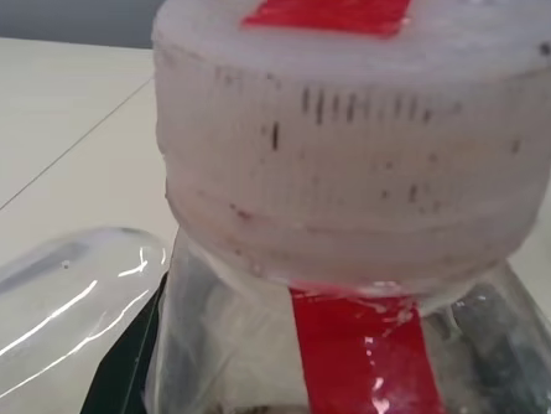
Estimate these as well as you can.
the spot at pixel <99, 379> depth: 7 cm
the spot at pixel <143, 363> depth estimate: 7 cm
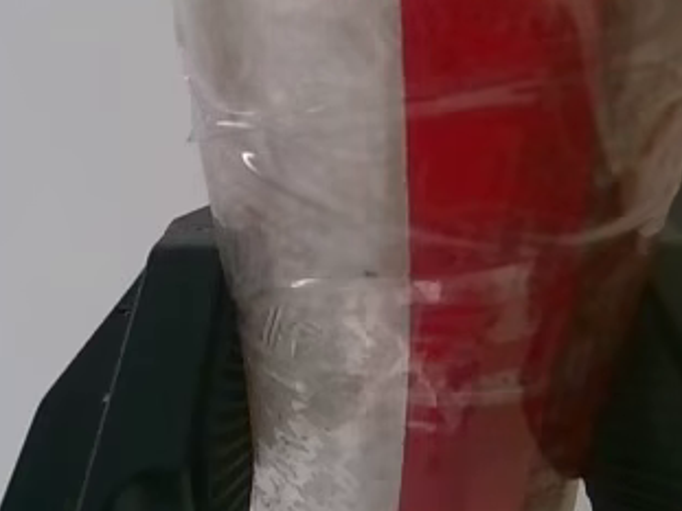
the spot at pixel <518, 277> depth: 7 cm
the spot at pixel <408, 178> depth estimate: 6 cm
